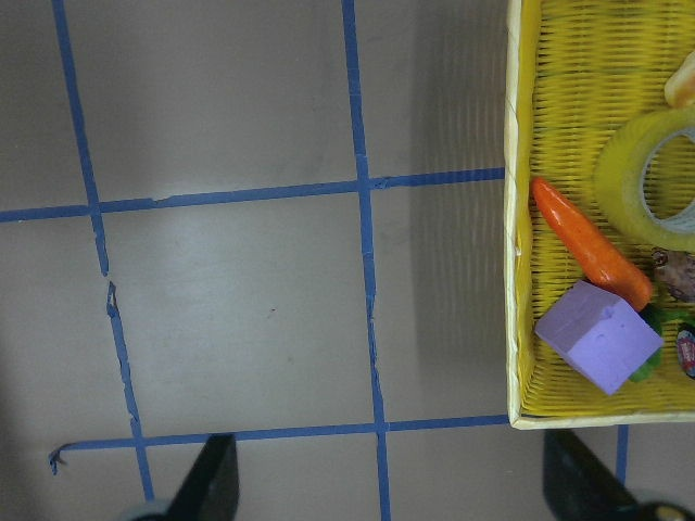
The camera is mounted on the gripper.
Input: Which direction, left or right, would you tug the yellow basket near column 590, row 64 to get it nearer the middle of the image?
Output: left
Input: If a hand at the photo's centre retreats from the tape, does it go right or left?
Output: left
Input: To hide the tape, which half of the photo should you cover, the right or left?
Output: right
